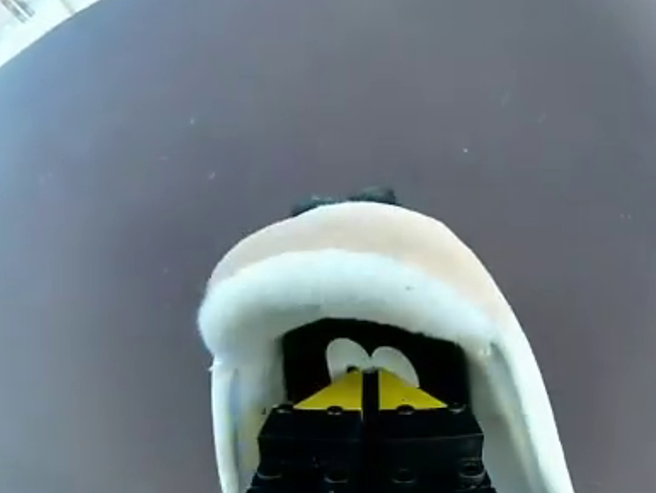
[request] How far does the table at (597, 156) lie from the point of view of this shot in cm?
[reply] 15.4 cm
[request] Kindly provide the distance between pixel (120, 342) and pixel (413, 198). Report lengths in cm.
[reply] 18.5 cm
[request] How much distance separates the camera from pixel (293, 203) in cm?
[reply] 18.0 cm
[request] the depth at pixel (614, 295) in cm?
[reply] 13.8 cm
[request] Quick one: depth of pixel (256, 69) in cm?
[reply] 20.7 cm
